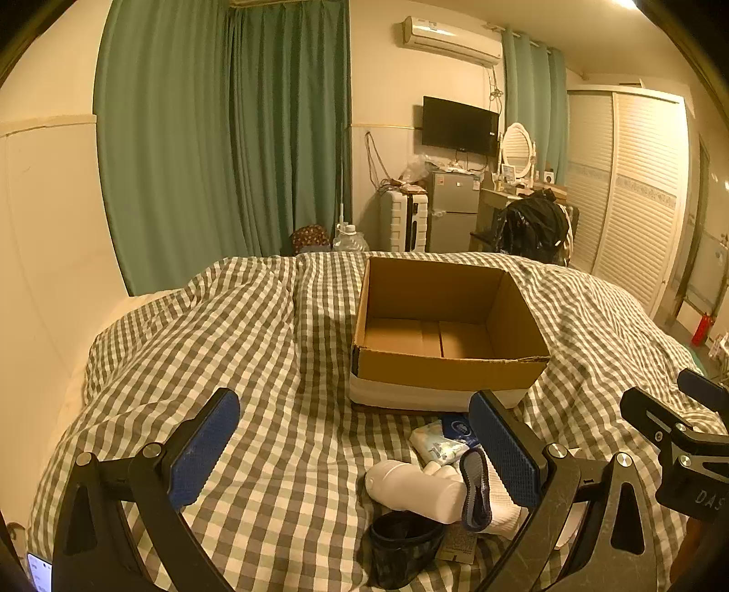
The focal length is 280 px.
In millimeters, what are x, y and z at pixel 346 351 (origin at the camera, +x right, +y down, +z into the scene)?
(-15, 60, 388)

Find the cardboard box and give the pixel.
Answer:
[448,337]

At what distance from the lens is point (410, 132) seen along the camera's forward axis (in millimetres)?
1824

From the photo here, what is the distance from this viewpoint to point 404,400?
299mm

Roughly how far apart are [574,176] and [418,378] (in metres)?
2.302

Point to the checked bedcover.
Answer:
[255,346]

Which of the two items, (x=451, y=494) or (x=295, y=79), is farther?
(x=295, y=79)

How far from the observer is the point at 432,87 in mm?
1607

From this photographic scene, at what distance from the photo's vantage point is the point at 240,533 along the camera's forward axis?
0.135 metres

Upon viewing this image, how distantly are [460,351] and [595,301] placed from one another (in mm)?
351

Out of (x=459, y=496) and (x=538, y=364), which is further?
(x=538, y=364)

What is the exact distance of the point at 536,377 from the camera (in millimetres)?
259

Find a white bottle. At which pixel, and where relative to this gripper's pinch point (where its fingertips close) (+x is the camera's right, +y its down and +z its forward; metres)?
[412, 490], offset (0.044, 0.110, 0.054)

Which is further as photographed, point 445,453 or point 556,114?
point 556,114

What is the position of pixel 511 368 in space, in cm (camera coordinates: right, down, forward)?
(15.7, 6.1, 25.1)

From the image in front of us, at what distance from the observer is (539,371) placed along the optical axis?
255mm

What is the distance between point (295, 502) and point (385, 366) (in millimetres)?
154

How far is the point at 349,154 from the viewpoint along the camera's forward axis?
1.907 metres

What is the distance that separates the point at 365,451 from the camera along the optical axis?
0.883 feet

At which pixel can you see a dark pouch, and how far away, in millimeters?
[403, 547], 162 millimeters

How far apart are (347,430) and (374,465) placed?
0.057 metres
